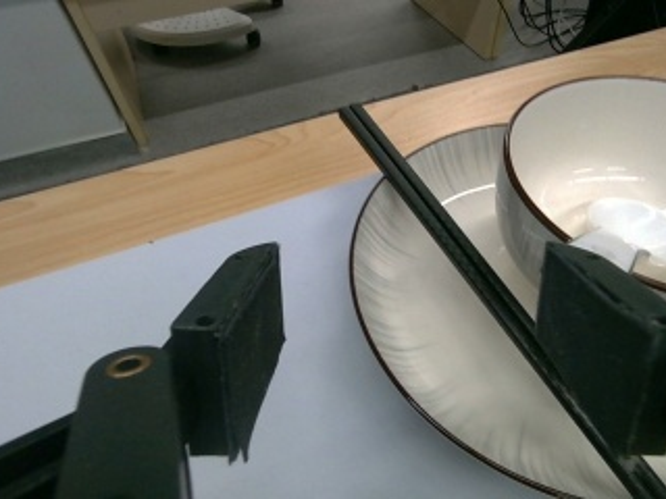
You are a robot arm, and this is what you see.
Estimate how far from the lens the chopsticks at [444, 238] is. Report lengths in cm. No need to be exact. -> 18 centimeters.
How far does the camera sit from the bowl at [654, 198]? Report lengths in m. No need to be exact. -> 0.18 meters.
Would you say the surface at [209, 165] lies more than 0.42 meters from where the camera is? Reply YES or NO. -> NO.
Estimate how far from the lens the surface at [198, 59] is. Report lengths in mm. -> 1549 millimeters.
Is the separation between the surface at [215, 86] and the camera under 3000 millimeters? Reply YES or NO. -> YES.
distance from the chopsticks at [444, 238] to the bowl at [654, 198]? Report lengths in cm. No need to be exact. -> 10 centimeters.
